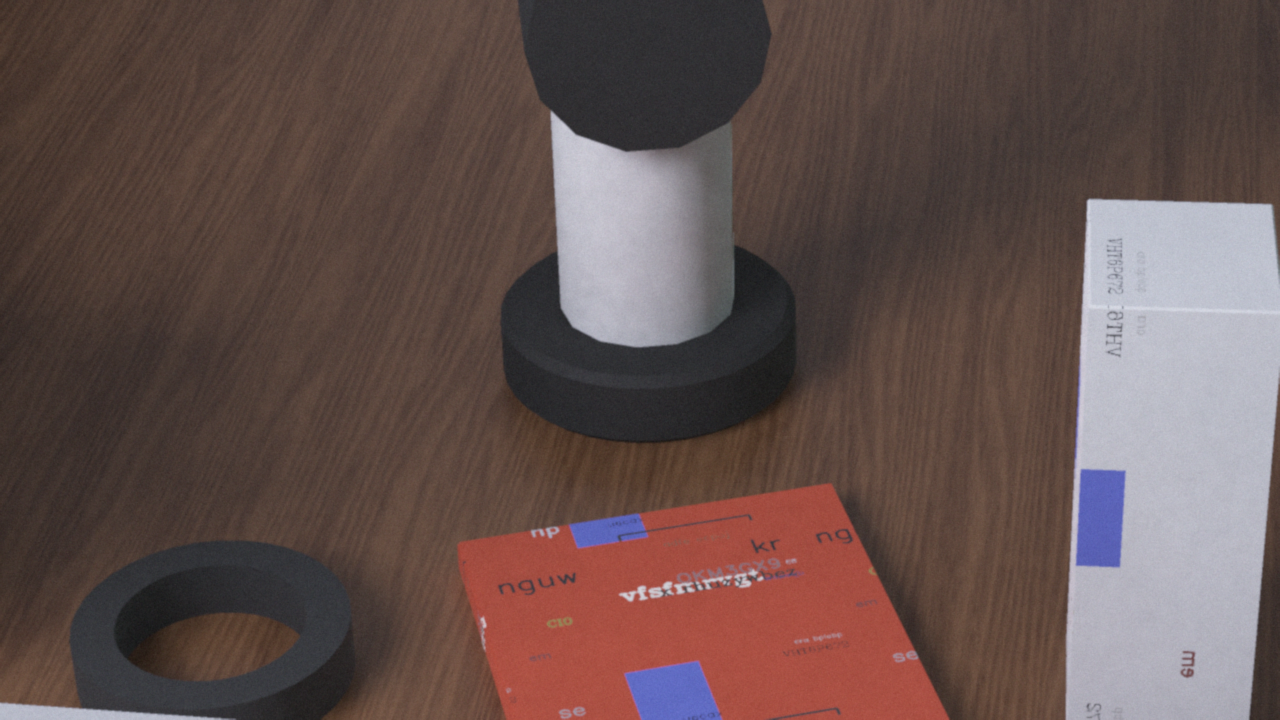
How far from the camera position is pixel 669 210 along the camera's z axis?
4.571ft

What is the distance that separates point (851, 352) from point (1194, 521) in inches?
13.27

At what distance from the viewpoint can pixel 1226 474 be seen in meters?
1.157

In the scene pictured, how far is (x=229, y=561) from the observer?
1.321m

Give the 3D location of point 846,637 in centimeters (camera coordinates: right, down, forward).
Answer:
(8.1, 10.9, 128.3)

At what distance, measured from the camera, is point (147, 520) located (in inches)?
54.69

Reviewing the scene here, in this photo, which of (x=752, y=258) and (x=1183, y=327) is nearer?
(x=1183, y=327)

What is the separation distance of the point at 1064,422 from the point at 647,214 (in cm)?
20.7

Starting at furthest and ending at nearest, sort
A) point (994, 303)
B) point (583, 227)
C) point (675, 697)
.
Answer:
point (994, 303)
point (583, 227)
point (675, 697)

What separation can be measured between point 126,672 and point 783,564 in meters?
0.268

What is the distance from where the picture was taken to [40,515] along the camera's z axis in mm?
1395

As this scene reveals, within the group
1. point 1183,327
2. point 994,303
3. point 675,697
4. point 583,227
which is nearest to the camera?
point 1183,327

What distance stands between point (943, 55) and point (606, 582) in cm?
51.3

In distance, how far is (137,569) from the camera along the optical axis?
1.318m

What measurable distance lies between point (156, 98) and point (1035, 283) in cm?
48.9

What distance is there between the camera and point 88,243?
159.0cm

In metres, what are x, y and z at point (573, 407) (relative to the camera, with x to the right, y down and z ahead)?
(-0.029, 0.021, 1.423)

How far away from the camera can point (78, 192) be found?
163.4 cm

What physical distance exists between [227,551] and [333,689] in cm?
8.8

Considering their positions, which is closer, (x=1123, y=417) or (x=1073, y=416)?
(x=1123, y=417)

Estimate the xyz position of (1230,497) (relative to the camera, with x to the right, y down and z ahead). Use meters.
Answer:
(0.210, 0.049, 1.162)

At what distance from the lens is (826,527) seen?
1346mm
